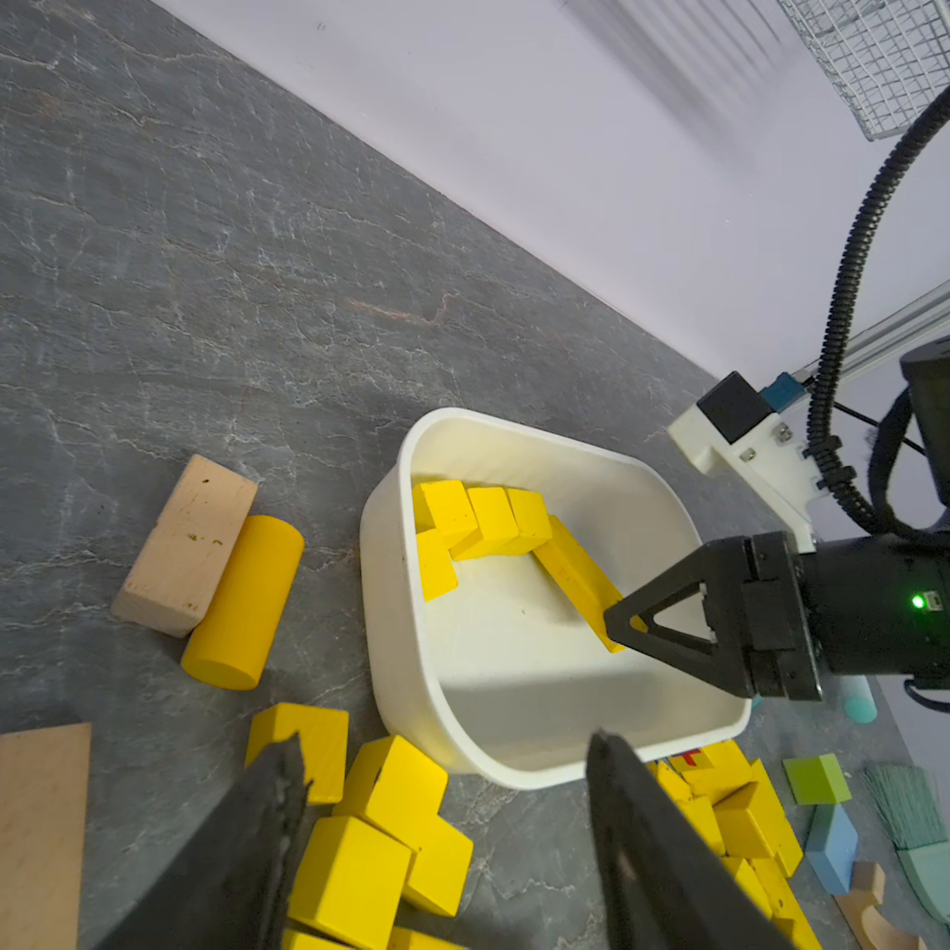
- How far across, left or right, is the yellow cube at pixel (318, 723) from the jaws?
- Roughly 4.3 centimetres to the left.
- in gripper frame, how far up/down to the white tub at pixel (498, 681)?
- Move the gripper 14.5 centimetres down.
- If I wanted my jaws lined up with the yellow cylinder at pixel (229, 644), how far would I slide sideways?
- Around 7.5 centimetres to the left.
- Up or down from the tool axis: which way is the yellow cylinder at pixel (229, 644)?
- Go down.
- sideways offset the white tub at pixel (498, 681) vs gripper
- Should be 3.6 centimetres to the right.
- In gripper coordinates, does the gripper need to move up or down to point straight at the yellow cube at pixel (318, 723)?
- You'd move down.
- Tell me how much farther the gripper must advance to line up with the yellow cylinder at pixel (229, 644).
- About 8.7 centimetres along the axis.
